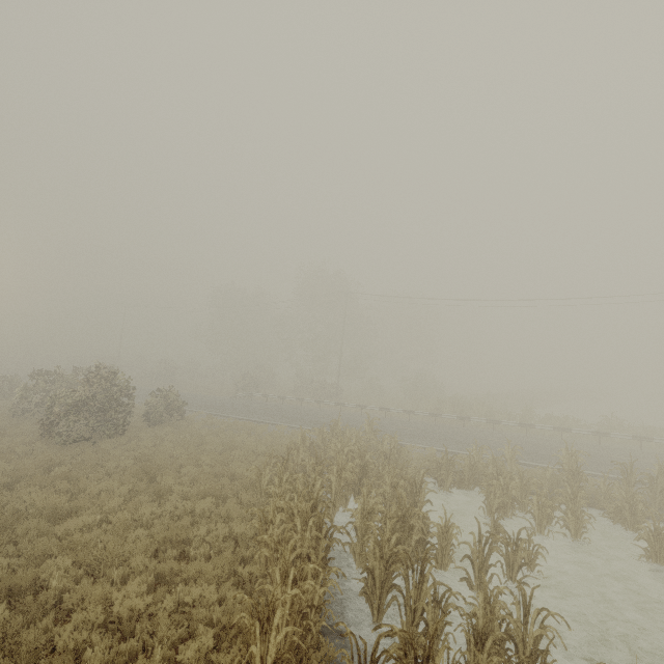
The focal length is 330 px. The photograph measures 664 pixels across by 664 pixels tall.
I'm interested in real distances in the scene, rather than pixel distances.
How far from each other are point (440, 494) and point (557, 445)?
1064 centimetres

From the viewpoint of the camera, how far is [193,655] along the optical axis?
4.92 meters

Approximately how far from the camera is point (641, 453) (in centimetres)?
1844

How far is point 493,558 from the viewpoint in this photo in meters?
9.28

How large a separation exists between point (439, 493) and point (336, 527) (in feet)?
26.7

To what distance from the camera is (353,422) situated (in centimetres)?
2331

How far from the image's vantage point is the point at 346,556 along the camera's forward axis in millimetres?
8500

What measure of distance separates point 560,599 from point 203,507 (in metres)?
9.39

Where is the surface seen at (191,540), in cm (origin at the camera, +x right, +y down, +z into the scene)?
(-348, 515, 822)

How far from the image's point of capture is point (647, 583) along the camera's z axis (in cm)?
874

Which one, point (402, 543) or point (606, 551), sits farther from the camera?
point (606, 551)

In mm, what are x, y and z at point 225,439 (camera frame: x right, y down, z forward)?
(-5610, 5665, 17516)

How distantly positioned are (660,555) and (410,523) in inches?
271

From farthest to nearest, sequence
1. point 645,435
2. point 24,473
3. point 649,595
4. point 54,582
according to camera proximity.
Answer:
point 645,435 → point 24,473 → point 649,595 → point 54,582

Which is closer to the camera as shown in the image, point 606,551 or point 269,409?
point 606,551

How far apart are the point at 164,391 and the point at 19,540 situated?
43.1 ft

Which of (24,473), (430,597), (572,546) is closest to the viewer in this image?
(430,597)

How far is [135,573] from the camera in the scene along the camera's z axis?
6.82m

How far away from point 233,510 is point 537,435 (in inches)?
877

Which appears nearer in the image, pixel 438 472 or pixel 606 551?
pixel 606 551

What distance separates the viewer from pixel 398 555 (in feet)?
19.7
